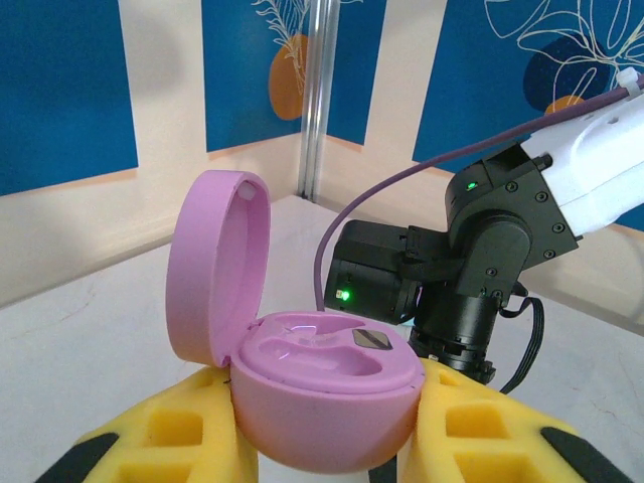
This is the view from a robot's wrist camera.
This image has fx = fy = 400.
1. distance from the open pink charging case seen at (324, 374) to the spot at (55, 105)? Answer in a sentence.
Measured point to point, the open pink charging case seen at (324, 374) and the spot at (55, 105) are 552 millimetres apart.
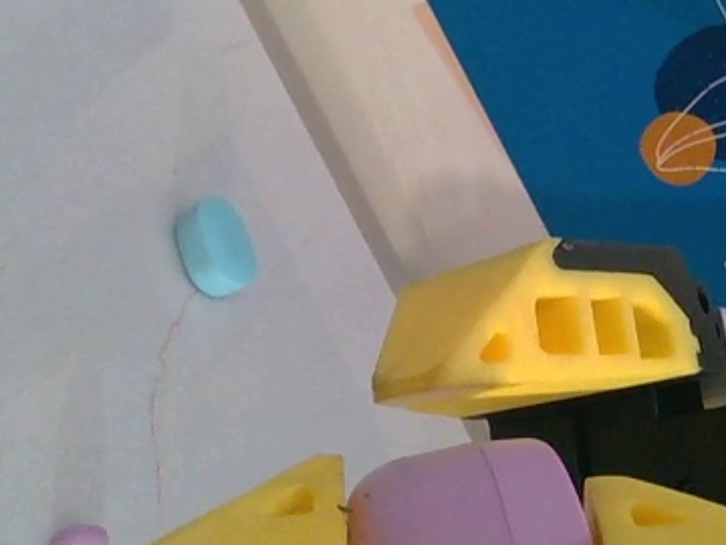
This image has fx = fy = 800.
2. distance from the spot at (394, 190) to the spot at (200, 214)? Answer in a sentence.
Measured point to point, the spot at (394, 190) and the spot at (200, 214) are 291 millimetres apart.
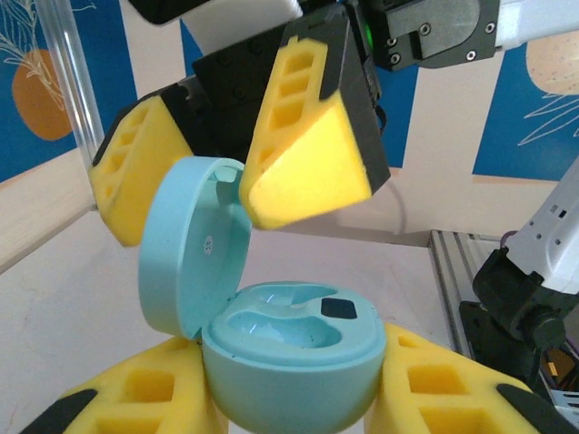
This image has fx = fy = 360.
3. distance from the hinged lid seen at (192, 244) to the spot at (200, 343)? Answer in a sentence.
Measured point to point, the hinged lid seen at (192, 244) and the spot at (200, 343) are 24 millimetres apart.
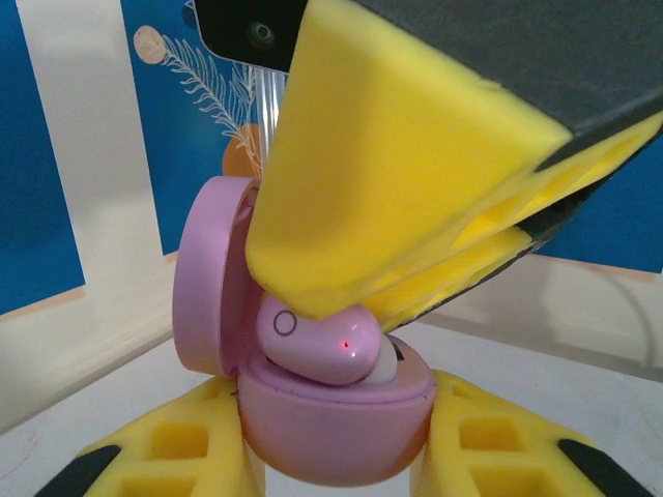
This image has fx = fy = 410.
4. distance from the pink round plastic charging case seen at (332, 424) to the pink glossy plastic earbud seen at (320, 347)? Answer in a sentence.
Measured point to point, the pink round plastic charging case seen at (332, 424) and the pink glossy plastic earbud seen at (320, 347) are 12 millimetres apart.
